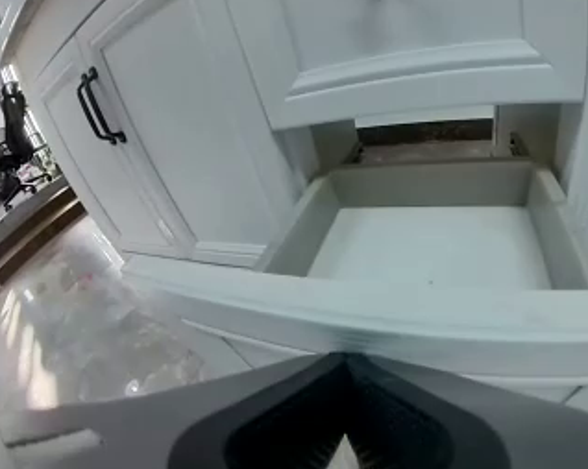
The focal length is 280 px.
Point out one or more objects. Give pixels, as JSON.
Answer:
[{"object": "open drawer", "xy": [452, 303]}]

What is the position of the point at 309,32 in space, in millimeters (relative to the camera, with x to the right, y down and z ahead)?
(7, -174, 209)

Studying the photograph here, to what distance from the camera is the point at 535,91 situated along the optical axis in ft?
0.482

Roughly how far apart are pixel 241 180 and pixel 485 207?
308 millimetres

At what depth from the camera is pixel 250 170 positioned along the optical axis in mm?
346

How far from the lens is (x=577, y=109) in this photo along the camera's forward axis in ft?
0.472

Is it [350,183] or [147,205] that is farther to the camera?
[147,205]

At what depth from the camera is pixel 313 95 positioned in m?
0.239

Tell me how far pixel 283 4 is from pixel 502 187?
0.288 meters

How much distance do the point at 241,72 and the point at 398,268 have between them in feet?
0.836

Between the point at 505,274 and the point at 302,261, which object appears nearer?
the point at 505,274

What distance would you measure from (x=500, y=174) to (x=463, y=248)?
0.095m

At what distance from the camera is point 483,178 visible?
256mm

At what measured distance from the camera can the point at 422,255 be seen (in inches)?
10.36

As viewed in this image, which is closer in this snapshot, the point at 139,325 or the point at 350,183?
the point at 350,183

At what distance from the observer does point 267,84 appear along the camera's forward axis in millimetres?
256

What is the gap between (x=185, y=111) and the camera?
33.5 cm

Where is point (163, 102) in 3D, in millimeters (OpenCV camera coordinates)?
(-175, -168, 340)
